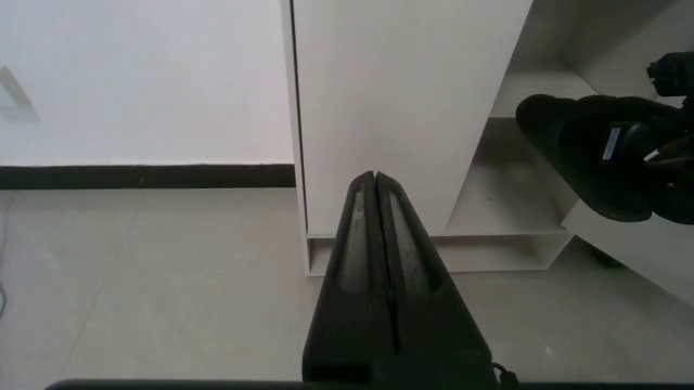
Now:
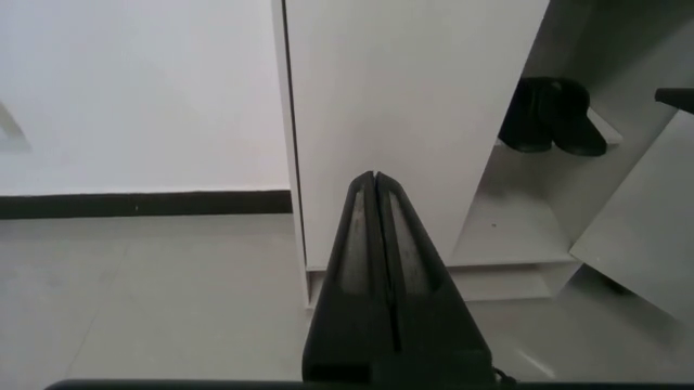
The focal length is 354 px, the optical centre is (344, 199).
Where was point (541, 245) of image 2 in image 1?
[534, 217]
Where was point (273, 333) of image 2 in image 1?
[276, 299]
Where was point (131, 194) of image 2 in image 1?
[137, 166]
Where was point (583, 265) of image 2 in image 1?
[575, 238]
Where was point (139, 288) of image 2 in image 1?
[146, 257]
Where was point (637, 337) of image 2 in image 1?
[622, 307]
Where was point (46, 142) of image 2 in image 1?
[53, 113]
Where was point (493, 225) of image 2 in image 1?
[489, 199]
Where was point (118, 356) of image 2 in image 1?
[128, 319]
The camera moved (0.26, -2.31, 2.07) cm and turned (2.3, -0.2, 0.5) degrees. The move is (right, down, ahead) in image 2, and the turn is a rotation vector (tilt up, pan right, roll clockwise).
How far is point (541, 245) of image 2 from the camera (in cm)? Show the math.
Match in image 1: (534, 217)
Lens distortion: small
With the camera's turn undone = (534, 217) rotated by (-2.3, 0.2, -0.5) degrees = (536, 230)
Parallax in y = 230 - 245 = -15 px
Pixels from centre = 230 - 199 = 31 px
Depth = (focal length * move down - pixels from centre * move ahead) / parallax = (354 * (-2.31) - 31 * 2.07) / (-15) = (-817.74 - 64.17) / (-15) = -881.91 / (-15) = 58.8 cm
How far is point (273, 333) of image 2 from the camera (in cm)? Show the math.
Match in image 1: (276, 299)
Lens distortion: small
With the camera's turn undone = (276, 299) rotated by (-2.3, 0.2, -0.5) degrees = (277, 315)
Parallax in y = 315 - 333 = -18 px
Pixels from centre = 315 - 199 = 116 px
Depth = (focal length * move down - pixels from centre * move ahead) / parallax = (354 * (-2.31) - 116 * 2.07) / (-18) = (-817.74 - 240.12) / (-18) = -1057.86 / (-18) = 58.8 cm
